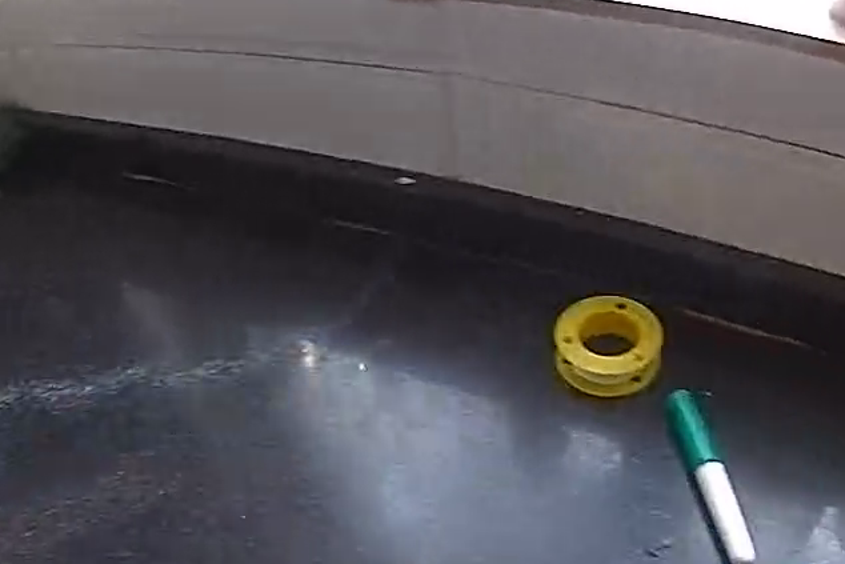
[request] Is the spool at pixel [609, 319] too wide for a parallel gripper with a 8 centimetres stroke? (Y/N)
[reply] N
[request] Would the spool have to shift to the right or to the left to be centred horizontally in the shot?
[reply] left
